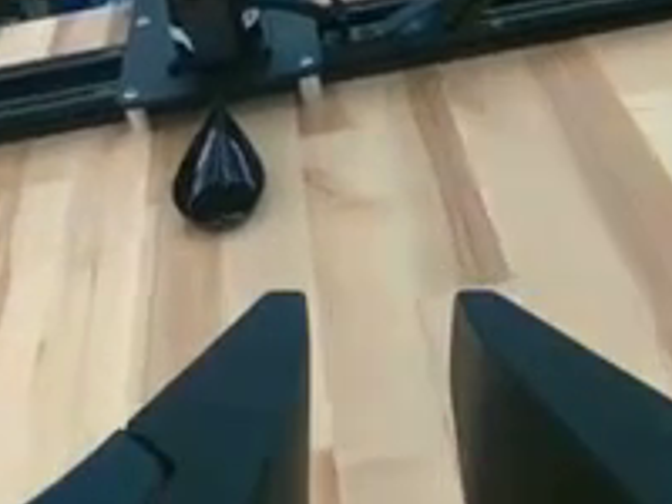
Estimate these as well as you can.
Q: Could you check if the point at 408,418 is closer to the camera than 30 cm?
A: no
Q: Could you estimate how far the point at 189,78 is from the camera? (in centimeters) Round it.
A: 65 cm
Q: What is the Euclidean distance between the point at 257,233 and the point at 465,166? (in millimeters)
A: 115 mm
